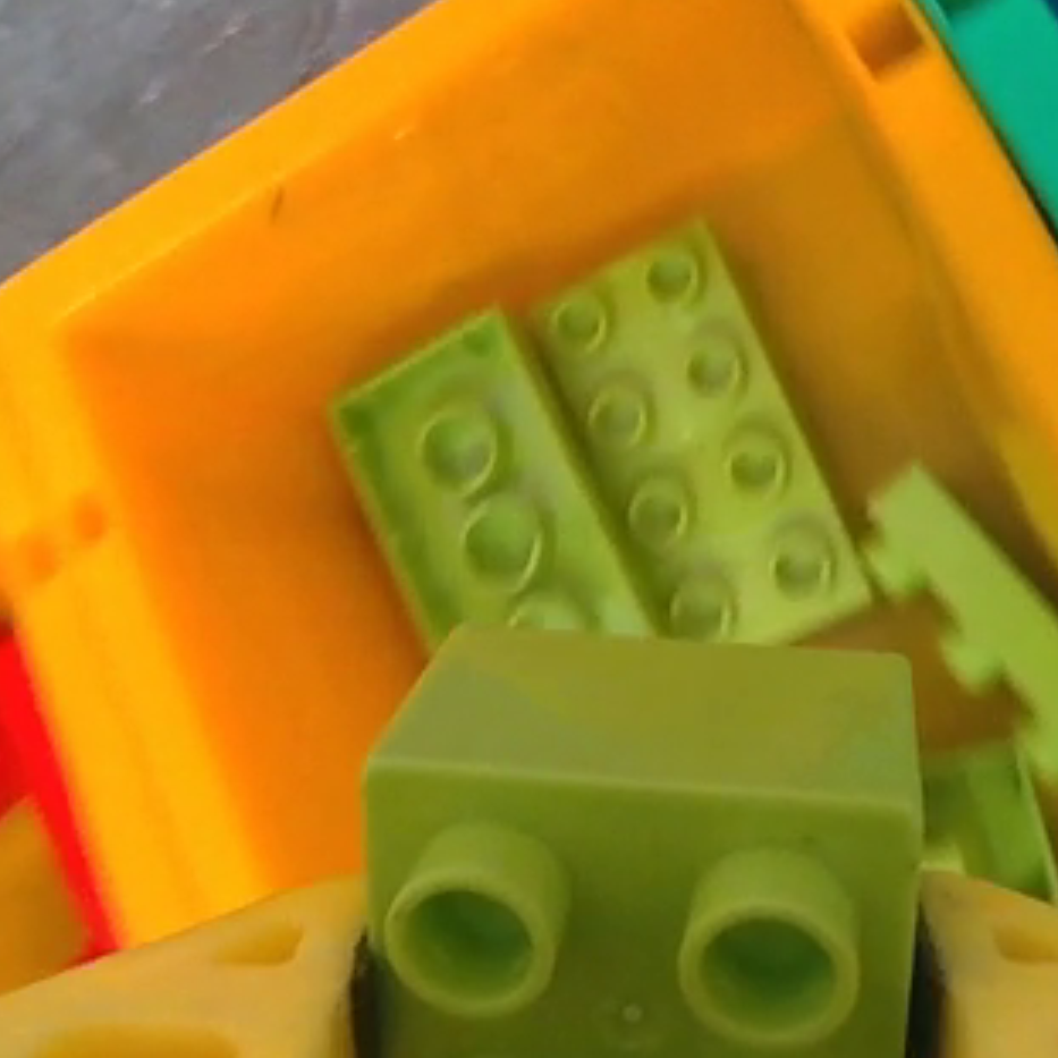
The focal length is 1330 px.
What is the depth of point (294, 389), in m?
0.200
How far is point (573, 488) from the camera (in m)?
0.197
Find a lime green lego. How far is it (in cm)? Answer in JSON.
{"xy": [644, 845], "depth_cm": 7.5}
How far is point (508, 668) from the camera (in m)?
0.088
